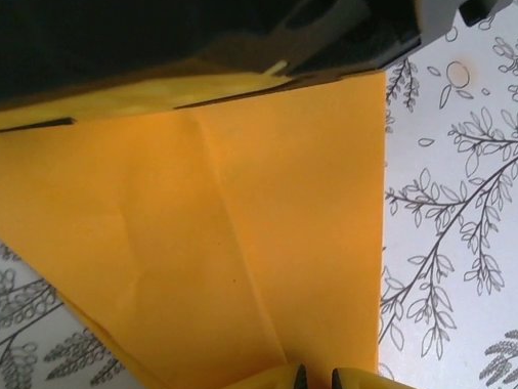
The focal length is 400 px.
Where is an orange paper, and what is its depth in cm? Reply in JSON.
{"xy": [209, 235], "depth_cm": 9.2}
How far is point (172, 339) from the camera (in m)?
0.087
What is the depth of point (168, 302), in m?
0.087
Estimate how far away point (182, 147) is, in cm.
9.1
